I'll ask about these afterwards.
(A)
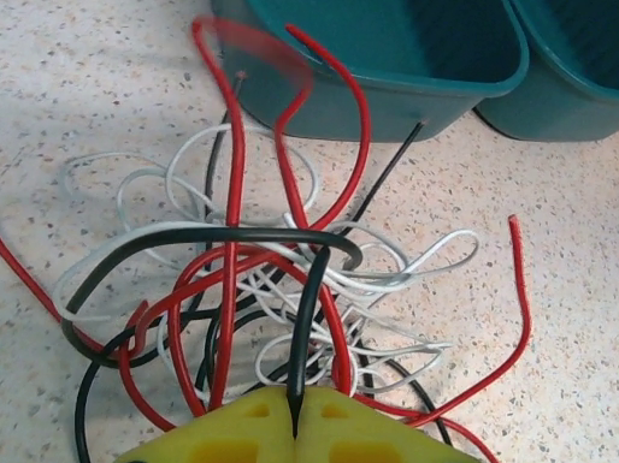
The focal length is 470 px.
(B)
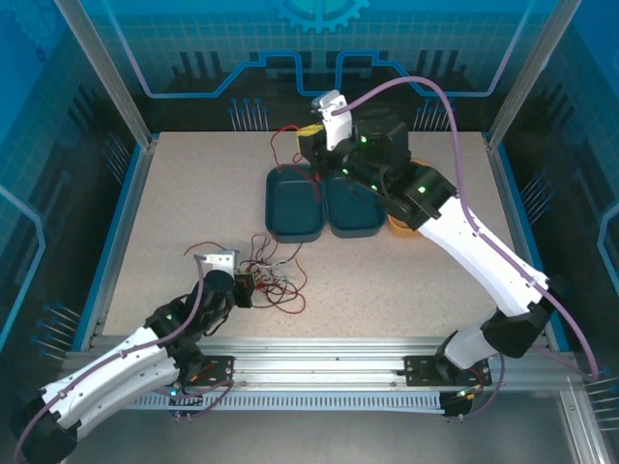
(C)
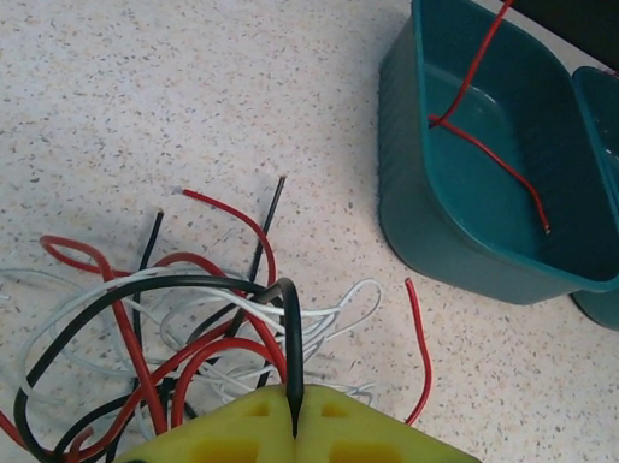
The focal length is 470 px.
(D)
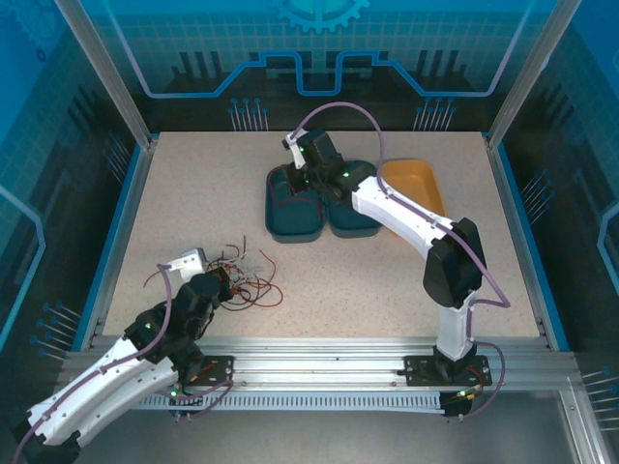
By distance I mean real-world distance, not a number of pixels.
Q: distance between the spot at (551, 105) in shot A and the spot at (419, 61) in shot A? around 86 millimetres
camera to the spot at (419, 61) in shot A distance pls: around 316 millimetres
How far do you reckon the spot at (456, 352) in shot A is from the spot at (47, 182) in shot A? around 205 millimetres
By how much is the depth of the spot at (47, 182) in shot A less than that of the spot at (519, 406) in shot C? 106 millimetres
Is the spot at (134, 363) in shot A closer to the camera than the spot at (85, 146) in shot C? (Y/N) Y
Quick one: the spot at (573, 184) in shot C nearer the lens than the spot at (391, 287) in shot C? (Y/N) N
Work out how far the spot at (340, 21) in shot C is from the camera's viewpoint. around 414 millimetres
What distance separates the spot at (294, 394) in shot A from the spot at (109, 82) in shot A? around 197 millimetres
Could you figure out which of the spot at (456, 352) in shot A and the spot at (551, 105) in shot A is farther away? the spot at (551, 105) in shot A
